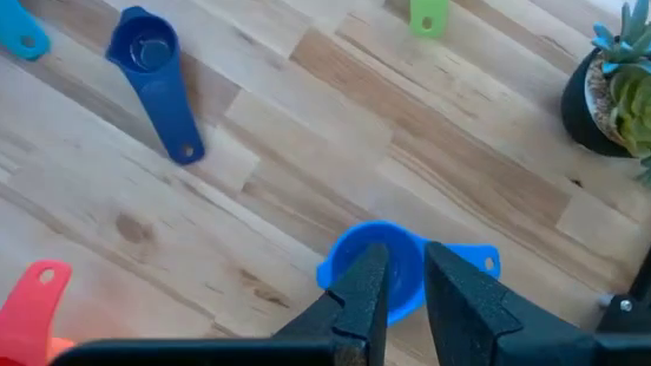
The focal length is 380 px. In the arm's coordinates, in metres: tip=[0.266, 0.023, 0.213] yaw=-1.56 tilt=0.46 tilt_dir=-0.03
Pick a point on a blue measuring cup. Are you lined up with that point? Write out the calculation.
Blue measuring cup: pixel (403, 267)
Going straight down, the gripper lands at: (378, 238)
Gap right in the image ≈ 0.019 m
Gap up in the image ≈ -0.021 m
Image right, in the arm's axes = (cos(yaw), sin(yaw)) = (cos(-1.56), sin(-1.56)) = (0.011, -1.000)
Image up, in the arm's axes = (-sin(yaw), cos(yaw)) = (1.000, 0.011)
Move = gap right × image right + gap up × image up = 0.019 × (0.011, -1.000) + (-0.021) × (1.000, 0.011) = (-0.021, -0.019) m
Goal = tip + move = (0.266, 0.023) + (-0.021, -0.019) = (0.245, 0.004) m
Distance to move = √((-0.021)² + (-0.019)²) = 0.028 m
Lined up (within 0.02 m)? 0.028 ≥ 0.02, so no
